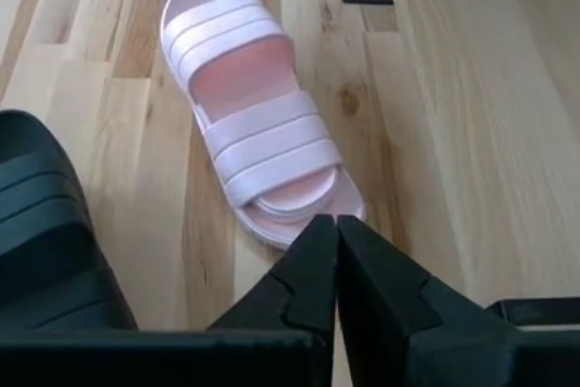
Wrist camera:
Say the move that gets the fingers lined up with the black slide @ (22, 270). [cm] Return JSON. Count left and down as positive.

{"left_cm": 18.2, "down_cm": 10.8}

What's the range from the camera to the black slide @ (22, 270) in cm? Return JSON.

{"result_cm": 28.7}

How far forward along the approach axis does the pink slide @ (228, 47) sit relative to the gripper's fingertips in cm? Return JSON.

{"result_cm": 28.5}

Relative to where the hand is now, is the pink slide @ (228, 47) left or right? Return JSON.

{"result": "left"}

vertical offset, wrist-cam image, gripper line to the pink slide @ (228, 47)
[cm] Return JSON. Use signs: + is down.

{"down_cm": -1.1}

